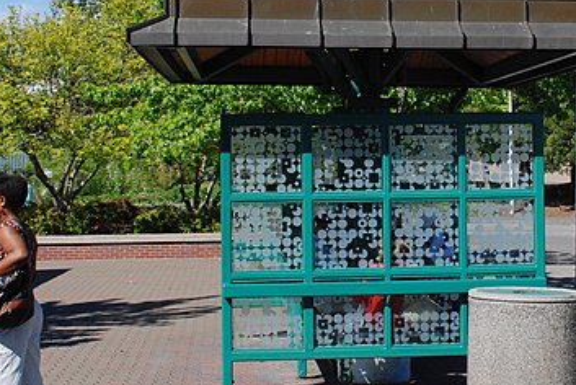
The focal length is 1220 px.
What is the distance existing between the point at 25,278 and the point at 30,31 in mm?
24344

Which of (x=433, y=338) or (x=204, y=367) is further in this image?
(x=204, y=367)

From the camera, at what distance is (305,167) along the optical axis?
9555 mm

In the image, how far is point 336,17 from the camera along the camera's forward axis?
8664 millimetres

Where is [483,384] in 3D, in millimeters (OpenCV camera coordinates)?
(1359, 1333, 8477)

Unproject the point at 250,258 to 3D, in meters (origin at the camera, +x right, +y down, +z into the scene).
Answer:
(-0.29, 0.51, 9.67)

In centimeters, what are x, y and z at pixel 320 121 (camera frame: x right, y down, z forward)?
(26, -56, 963)

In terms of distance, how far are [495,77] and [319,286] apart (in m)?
3.50

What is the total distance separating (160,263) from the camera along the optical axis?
2499 cm

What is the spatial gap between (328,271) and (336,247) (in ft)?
0.68

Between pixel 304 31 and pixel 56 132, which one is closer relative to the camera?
pixel 304 31

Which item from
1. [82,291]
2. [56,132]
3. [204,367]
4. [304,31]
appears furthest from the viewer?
[56,132]

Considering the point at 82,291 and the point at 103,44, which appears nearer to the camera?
the point at 82,291

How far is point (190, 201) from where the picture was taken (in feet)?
117

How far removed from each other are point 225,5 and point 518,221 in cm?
298

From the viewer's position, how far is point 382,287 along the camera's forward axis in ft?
31.5

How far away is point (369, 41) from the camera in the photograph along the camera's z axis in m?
8.45

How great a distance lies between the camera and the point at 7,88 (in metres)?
29.5

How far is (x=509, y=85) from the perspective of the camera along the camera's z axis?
12944 millimetres

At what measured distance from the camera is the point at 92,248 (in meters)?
25.9

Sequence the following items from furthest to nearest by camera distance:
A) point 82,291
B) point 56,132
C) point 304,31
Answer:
point 56,132, point 82,291, point 304,31

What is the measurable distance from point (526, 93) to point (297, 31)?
13.6 m

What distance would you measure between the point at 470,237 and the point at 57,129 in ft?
69.4
